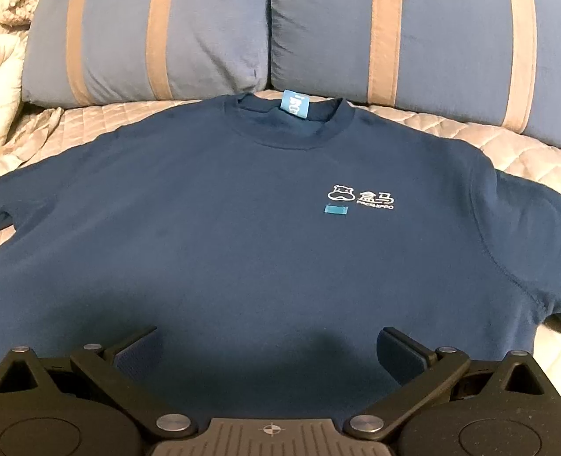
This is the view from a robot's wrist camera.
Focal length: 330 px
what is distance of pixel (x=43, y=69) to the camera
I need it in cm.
52.2 centimeters
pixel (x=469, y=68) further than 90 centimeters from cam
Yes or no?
no
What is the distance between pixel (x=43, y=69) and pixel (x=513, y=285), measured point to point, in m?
0.851 meters
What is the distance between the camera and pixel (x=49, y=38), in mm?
494 millimeters
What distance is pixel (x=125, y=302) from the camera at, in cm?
22.4 centimeters
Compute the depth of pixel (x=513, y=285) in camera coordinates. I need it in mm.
191 millimeters
